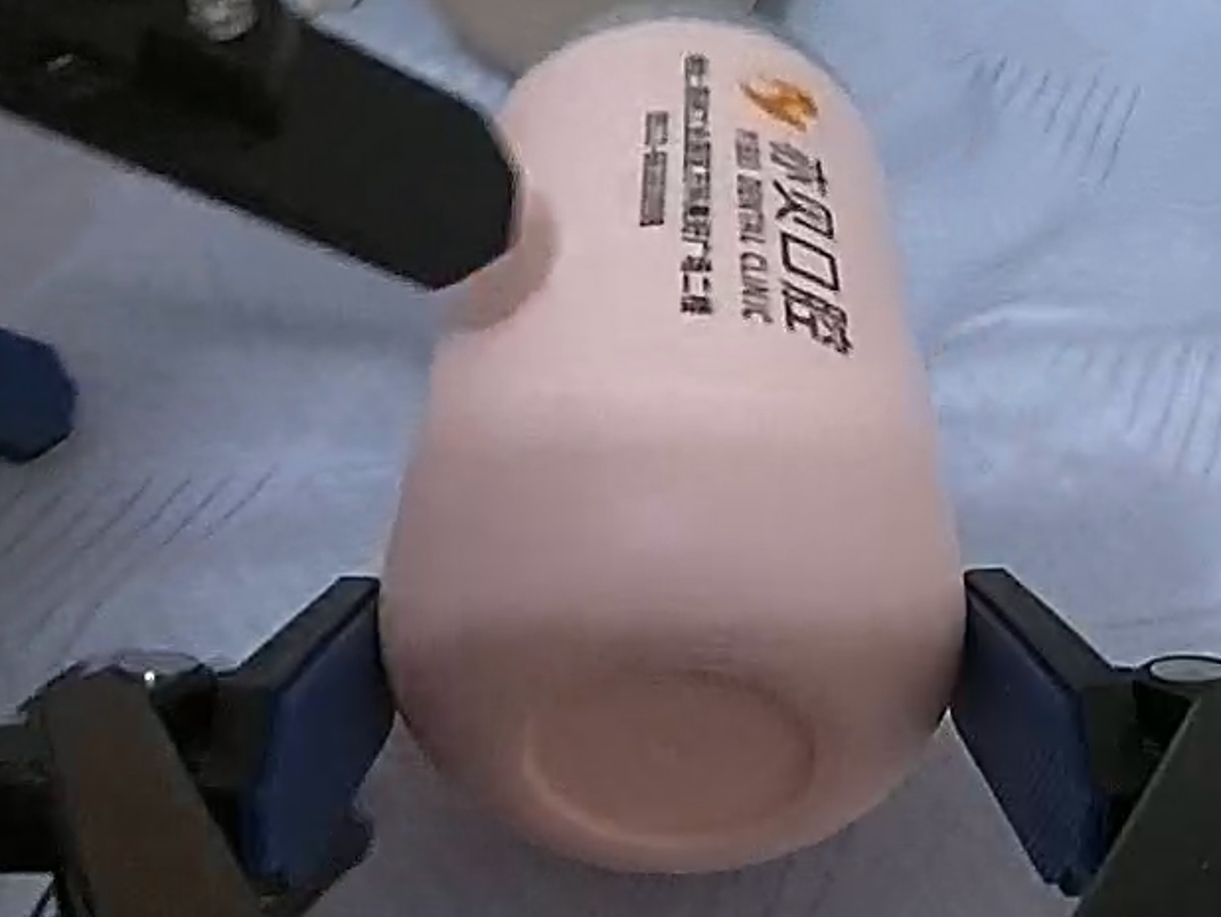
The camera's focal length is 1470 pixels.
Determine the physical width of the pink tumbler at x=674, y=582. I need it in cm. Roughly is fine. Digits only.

5

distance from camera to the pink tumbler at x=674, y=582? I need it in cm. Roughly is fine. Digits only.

11

